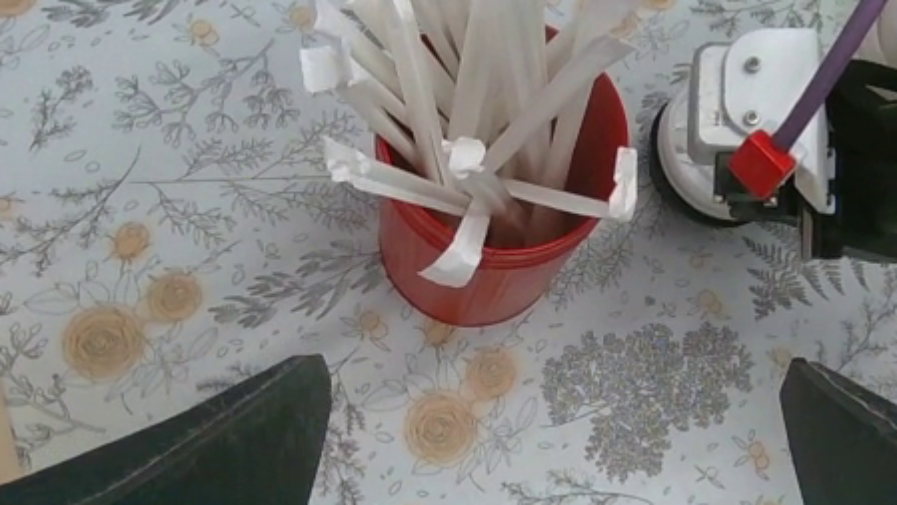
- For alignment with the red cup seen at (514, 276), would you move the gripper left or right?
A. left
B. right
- A. left
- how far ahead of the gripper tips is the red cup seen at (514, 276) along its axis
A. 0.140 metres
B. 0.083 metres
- A. 0.140 metres
